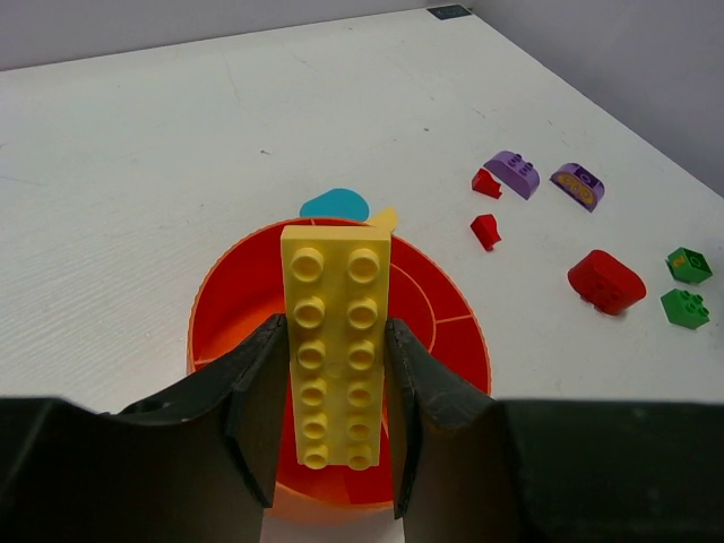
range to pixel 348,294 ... 137mm
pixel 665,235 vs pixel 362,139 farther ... pixel 665,235
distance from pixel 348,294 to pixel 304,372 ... 33mm
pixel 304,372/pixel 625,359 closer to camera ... pixel 304,372
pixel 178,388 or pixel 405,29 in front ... pixel 178,388
